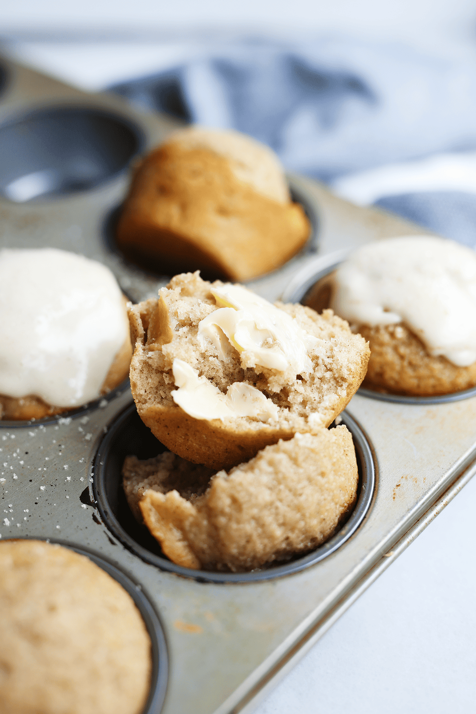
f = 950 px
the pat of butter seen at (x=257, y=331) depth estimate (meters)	0.243
